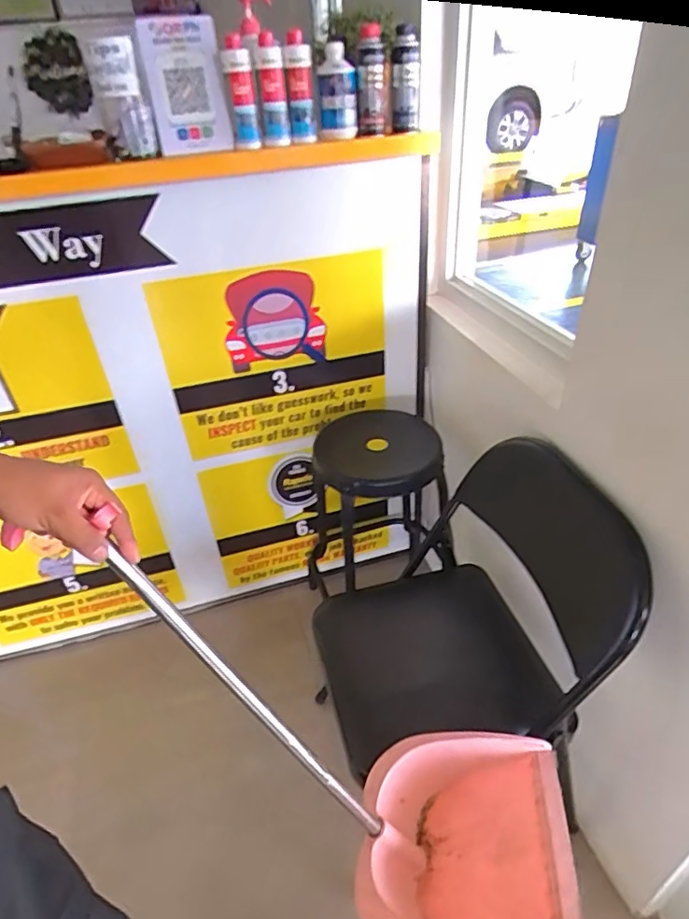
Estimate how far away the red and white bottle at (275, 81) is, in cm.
95.4
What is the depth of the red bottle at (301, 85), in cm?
95.9
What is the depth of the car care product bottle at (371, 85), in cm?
96.3
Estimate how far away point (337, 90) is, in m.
0.92
